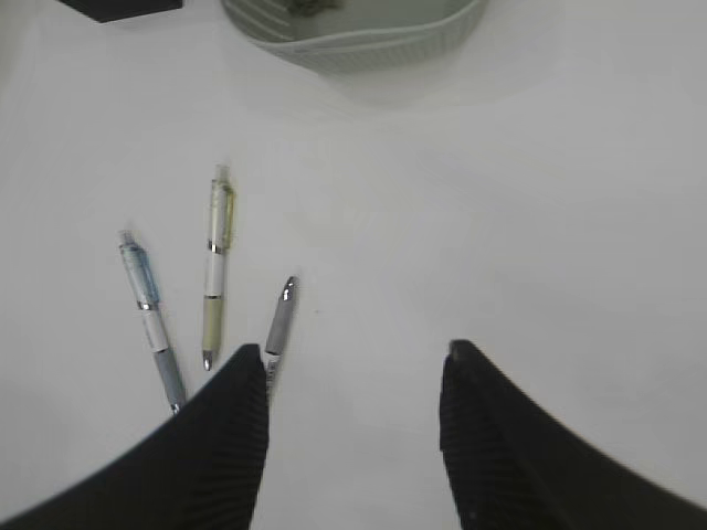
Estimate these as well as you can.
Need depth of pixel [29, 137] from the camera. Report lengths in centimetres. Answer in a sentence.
The depth is 42.9 cm.
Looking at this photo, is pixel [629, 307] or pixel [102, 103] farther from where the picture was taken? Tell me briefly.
Pixel [102, 103].
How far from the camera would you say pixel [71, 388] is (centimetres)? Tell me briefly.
42.6 cm, roughly.
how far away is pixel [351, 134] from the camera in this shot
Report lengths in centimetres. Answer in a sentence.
Pixel [351, 134] sits about 37.0 cm away.
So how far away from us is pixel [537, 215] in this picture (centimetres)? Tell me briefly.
Close to 34.4 cm.
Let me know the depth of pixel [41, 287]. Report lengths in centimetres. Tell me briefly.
43.0 cm or so.
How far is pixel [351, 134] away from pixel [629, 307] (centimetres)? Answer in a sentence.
It's about 20.7 cm.
